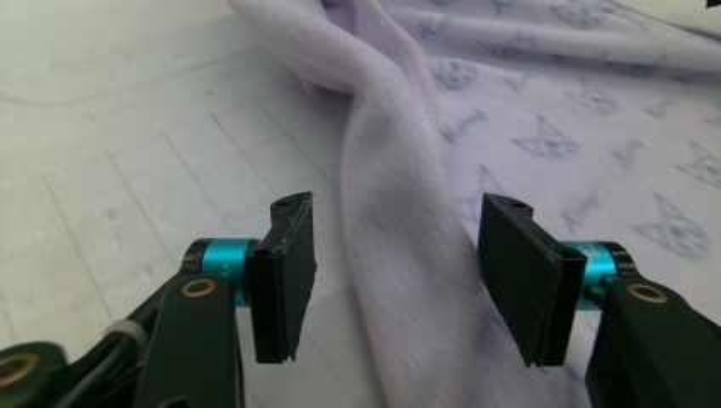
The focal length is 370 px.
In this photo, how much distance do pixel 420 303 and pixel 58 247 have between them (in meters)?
0.11

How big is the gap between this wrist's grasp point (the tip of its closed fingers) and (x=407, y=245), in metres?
0.02

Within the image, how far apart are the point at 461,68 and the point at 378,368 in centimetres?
15.5

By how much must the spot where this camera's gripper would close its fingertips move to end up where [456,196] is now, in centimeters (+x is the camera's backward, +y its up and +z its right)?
(-2.6, 1.0, 2.7)

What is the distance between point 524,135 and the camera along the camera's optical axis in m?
0.17

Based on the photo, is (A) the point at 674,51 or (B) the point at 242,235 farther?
(A) the point at 674,51

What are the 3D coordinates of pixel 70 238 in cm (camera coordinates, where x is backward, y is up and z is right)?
(-11.1, -1.1, -8.8)

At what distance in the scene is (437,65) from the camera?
18.7 centimetres

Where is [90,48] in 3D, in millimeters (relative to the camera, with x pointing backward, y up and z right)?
(-162, 69, -119)

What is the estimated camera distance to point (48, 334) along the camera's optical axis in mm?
96

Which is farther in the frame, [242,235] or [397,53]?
[397,53]

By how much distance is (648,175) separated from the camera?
6.71 inches

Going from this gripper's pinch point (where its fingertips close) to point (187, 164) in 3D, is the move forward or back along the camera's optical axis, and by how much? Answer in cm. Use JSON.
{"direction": "forward", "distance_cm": 2.1}

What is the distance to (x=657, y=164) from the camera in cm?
17.7

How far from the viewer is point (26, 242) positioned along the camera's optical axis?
10.9cm

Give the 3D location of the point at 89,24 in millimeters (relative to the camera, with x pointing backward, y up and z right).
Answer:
(-171, 84, -127)

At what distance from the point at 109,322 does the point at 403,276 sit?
81 millimetres

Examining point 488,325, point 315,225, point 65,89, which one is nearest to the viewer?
point 488,325

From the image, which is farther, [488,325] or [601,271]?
[488,325]

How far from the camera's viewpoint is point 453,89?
7.18 inches

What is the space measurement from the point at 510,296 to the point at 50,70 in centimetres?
19.1

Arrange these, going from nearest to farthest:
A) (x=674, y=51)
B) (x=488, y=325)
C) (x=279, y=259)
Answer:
(x=279, y=259) → (x=488, y=325) → (x=674, y=51)

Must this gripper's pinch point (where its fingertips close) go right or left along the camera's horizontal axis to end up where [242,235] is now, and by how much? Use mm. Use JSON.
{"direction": "left", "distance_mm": 48}

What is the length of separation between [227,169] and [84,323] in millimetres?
64

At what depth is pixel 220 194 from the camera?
0.423ft

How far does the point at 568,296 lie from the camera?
0.07 m

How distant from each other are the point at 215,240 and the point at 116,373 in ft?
0.10
